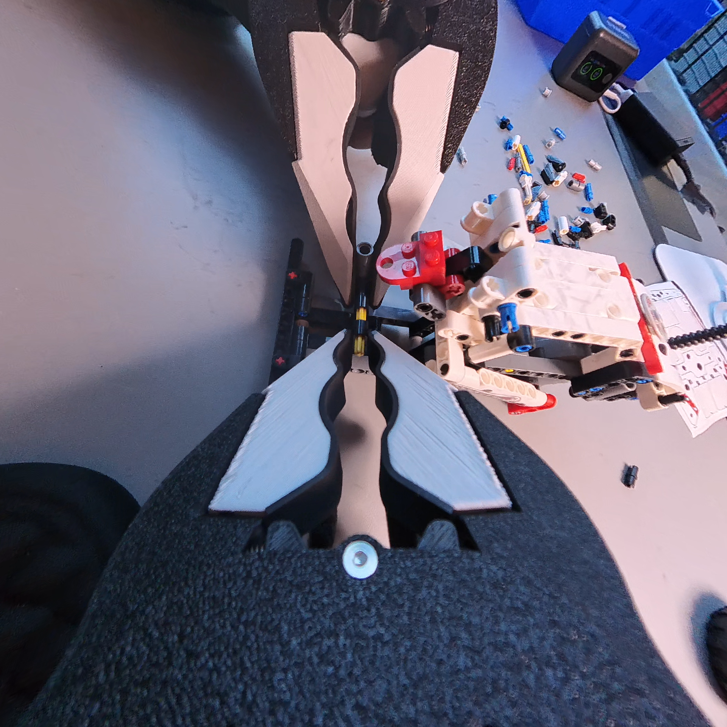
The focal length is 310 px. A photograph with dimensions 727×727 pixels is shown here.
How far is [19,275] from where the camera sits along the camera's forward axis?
0.131m

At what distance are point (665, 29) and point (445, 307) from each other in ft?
2.416

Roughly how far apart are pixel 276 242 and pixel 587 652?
19.5 centimetres

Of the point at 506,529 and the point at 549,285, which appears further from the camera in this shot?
the point at 549,285

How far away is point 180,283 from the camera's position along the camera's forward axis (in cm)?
15.3

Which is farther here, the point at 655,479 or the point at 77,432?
the point at 655,479

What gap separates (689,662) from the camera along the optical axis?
6.94 inches

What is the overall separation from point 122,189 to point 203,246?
0.159 ft

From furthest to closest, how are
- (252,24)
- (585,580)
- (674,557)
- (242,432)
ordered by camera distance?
(674,557)
(252,24)
(242,432)
(585,580)

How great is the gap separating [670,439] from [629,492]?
7.5 centimetres

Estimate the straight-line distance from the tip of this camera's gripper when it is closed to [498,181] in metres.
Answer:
0.235

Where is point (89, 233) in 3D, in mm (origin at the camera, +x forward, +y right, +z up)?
(146, -131, 63)

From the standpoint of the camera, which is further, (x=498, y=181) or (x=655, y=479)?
(x=498, y=181)

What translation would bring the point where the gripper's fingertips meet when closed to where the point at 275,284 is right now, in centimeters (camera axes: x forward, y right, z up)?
(1.8, -4.9, 3.0)

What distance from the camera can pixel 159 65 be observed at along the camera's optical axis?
0.635 feet

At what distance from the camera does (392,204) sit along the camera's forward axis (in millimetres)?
133

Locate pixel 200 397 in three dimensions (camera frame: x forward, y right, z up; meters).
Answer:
(0.139, -0.074, -0.015)

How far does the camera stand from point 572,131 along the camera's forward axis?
0.374 m

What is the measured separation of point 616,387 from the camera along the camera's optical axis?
0.443ft

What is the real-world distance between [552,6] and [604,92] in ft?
0.476

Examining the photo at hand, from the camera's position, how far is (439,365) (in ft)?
0.401

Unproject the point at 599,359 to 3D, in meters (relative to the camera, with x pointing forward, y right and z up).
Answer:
(0.131, 0.101, 0.002)

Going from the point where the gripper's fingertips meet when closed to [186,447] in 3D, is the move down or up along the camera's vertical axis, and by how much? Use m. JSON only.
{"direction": "down", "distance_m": 0.050}

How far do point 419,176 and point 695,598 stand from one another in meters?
0.303

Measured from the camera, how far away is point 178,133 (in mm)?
182

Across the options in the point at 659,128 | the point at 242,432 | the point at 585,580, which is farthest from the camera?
the point at 659,128

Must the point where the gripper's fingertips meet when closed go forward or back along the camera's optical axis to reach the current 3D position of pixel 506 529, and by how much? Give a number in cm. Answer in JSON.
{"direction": "back", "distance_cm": 9.2}
